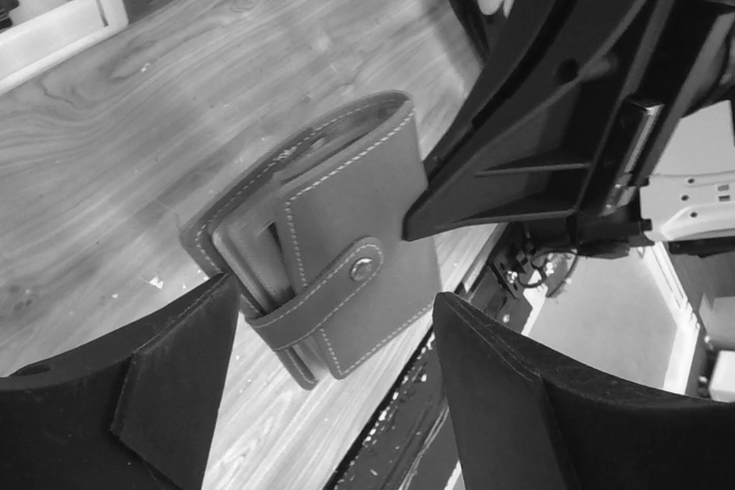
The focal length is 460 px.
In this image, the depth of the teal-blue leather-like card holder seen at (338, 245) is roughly 15.6 cm.
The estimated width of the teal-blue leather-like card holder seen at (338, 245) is 8.2 cm.
